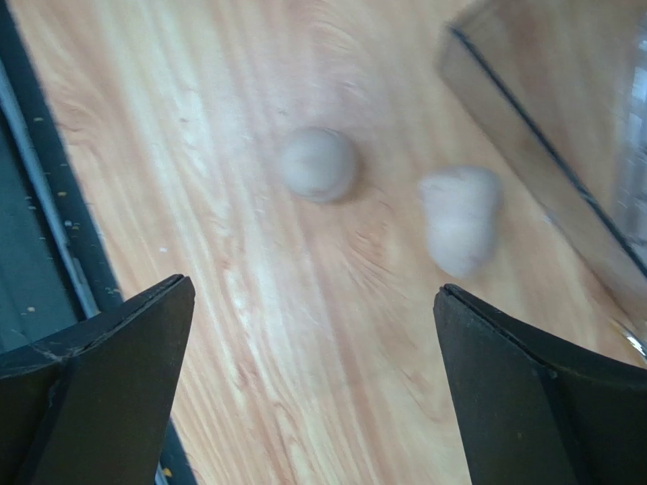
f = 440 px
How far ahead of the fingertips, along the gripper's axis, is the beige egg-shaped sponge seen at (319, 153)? 69 millimetres.
